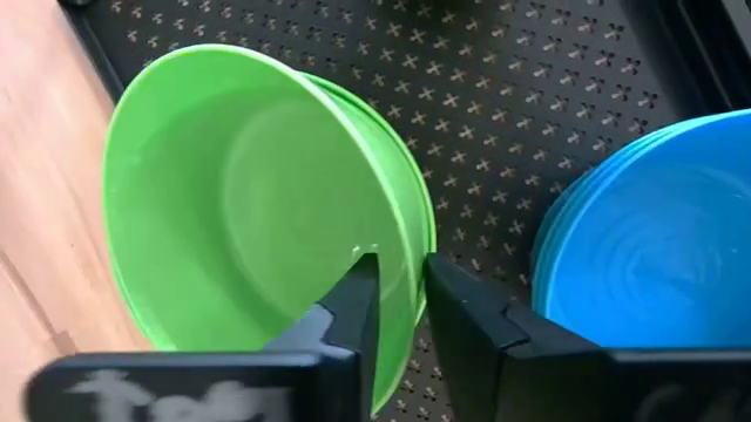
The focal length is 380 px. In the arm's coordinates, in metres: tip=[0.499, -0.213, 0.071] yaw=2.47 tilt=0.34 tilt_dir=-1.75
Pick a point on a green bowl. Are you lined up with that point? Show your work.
Green bowl: pixel (264, 185)
Spot straight below the gripper: (421, 239)
Error right in the picture: about -0.064 m
Error up in the picture: about 0.024 m
Picture right, in the arm's axes = (cos(yaw), sin(yaw)) = (cos(2.47), sin(2.47)) = (-0.783, 0.622)
Picture up, in the arm's axes = (-sin(yaw), cos(yaw)) = (-0.622, -0.783)
Move = error right * picture right + error up * picture up = -0.064 * (-0.783, 0.622) + 0.024 * (-0.622, -0.783) = (0.035, -0.059) m
New position = tip + move = (0.499, -0.213) + (0.035, -0.059) = (0.534, -0.272) m
Length of the move = sqrt(0.035^2 + (-0.059)^2) = 0.069 m
Lined up (within 0.02 m)? 0.069 >= 0.02, so no
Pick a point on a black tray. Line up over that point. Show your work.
Black tray: pixel (518, 86)
Spot straight below the gripper: (421, 239)
Error right in the picture: about 0.042 m
Error up in the picture: about 0.068 m
Picture right, in the arm's axes = (cos(yaw), sin(yaw)) = (cos(2.47), sin(2.47)) = (-0.783, 0.622)
Picture up, in the arm's axes = (-sin(yaw), cos(yaw)) = (-0.622, -0.783)
Move = error right * picture right + error up * picture up = 0.042 * (-0.783, 0.622) + 0.068 * (-0.622, -0.783) = (-0.075, -0.027) m
New position = tip + move = (0.499, -0.213) + (-0.075, -0.027) = (0.424, -0.240) m
Length of the move = sqrt((-0.075)^2 + (-0.027)^2) = 0.080 m
Lined up already (within 0.02 m)? 0.080 >= 0.02, so no
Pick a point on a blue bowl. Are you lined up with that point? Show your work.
Blue bowl: pixel (642, 270)
Spot straight below the gripper: (421, 239)
Error right in the picture: about 0.091 m
Error up in the picture: about -0.010 m
Picture right, in the arm's axes = (cos(yaw), sin(yaw)) = (cos(2.47), sin(2.47)) = (-0.783, 0.622)
Picture up, in the arm's axes = (-sin(yaw), cos(yaw)) = (-0.622, -0.783)
Move = error right * picture right + error up * picture up = 0.091 * (-0.783, 0.622) + (-0.010) * (-0.622, -0.783) = (-0.065, 0.064) m
New position = tip + move = (0.499, -0.213) + (-0.065, 0.064) = (0.434, -0.149) m
Length of the move = sqrt((-0.065)^2 + 0.064^2) = 0.091 m
Lined up (within 0.02 m)? 0.091 >= 0.02, so no
